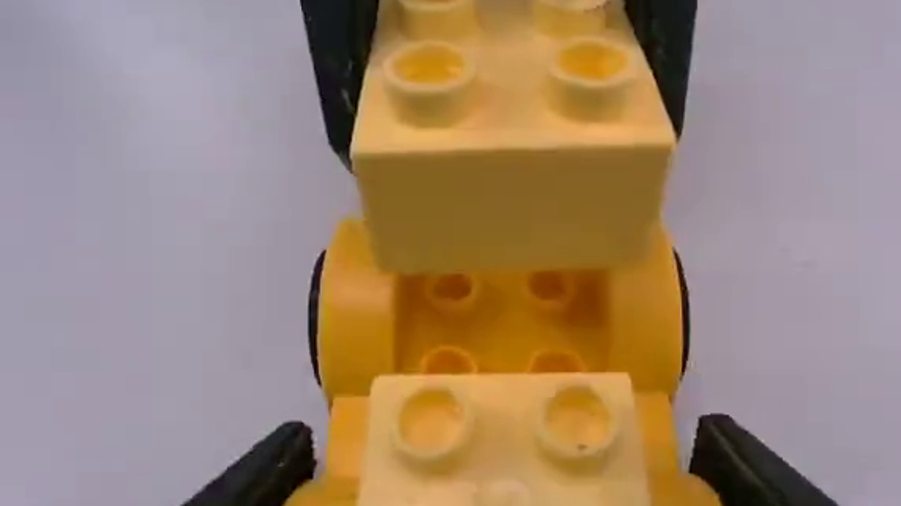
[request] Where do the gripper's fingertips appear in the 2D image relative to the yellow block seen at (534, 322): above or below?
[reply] below
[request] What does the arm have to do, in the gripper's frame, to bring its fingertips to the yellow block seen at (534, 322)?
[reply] 0.3cm to the right, 1.8cm up, 0.9cm forward
